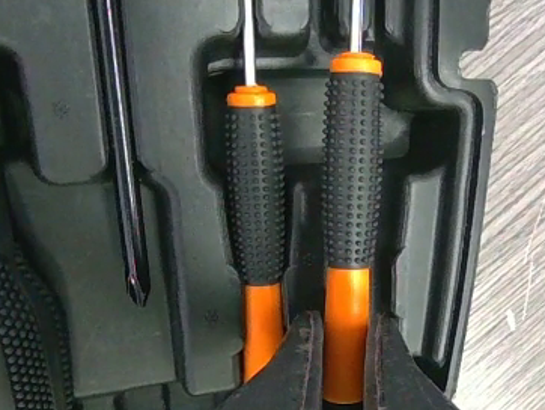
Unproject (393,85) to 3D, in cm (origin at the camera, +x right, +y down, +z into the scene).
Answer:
(3.0, -2.9, 14.4)

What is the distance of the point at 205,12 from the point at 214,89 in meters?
0.016

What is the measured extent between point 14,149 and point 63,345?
0.045 m

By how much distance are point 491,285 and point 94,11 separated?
144mm

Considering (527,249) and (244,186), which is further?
(527,249)

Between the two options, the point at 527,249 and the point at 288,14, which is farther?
the point at 527,249

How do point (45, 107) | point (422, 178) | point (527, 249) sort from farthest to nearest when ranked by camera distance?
point (527, 249) → point (422, 178) → point (45, 107)

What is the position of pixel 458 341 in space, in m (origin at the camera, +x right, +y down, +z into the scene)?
(0.050, 0.037, 0.152)

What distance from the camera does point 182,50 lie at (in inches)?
5.06

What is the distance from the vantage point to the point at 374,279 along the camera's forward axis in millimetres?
156

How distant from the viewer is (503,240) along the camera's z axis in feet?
0.622

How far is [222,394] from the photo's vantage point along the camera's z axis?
0.160m

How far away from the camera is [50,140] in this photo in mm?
126

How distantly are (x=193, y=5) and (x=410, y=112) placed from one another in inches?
2.28

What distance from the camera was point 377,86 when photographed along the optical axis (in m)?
0.125

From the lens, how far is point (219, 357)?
0.145 meters

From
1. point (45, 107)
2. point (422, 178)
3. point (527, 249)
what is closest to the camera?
point (45, 107)

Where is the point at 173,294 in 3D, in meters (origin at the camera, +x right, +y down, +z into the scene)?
(-0.023, 0.021, 0.141)

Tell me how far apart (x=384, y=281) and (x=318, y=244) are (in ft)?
0.078

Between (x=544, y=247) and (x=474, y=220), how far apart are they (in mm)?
67

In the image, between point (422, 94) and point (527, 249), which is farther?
point (527, 249)

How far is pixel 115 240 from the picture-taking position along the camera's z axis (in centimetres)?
14.1

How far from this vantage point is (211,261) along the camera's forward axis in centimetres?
13.9
